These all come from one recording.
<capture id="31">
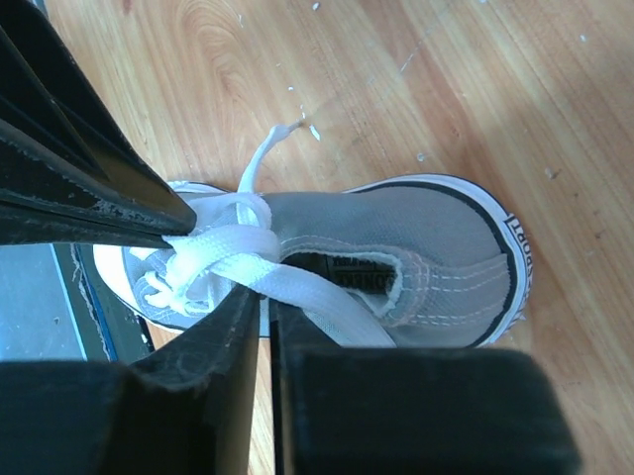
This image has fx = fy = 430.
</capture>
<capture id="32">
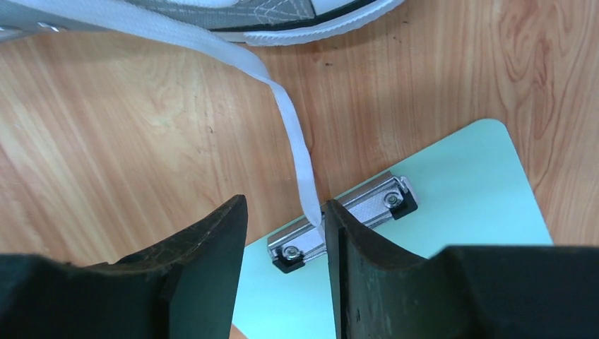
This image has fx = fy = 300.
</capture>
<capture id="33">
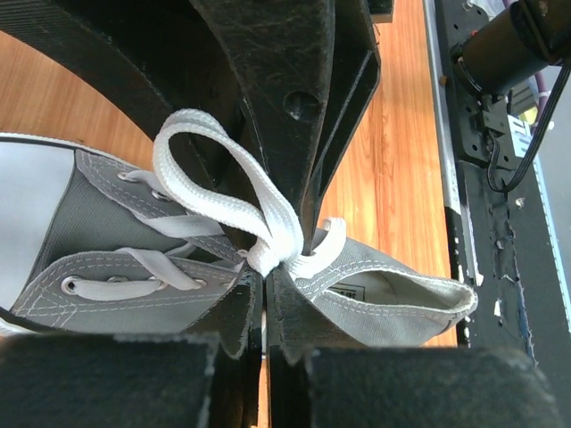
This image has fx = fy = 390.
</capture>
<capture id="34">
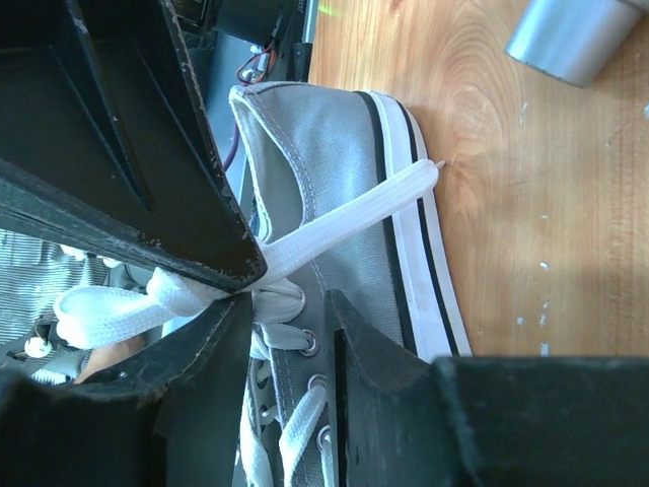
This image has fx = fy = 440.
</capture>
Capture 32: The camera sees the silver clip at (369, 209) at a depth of 18 cm.
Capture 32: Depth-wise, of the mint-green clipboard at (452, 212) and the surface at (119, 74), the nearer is the surface at (119, 74).
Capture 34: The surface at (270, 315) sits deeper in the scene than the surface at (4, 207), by 6 cm.
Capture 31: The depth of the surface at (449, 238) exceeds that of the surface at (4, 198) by 4 cm.
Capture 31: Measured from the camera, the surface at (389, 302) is 11 cm away.
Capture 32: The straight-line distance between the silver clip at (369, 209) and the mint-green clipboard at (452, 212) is 5 cm.
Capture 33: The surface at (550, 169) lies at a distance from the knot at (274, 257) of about 39 cm.
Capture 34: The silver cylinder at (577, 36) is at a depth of 11 cm.
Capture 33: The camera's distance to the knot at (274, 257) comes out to 12 cm.
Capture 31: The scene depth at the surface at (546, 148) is 14 cm.
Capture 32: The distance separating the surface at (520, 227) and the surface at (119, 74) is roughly 25 cm.
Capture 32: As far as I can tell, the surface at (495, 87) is 16 cm from the camera.
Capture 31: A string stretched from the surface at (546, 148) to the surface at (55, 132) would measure 15 cm.
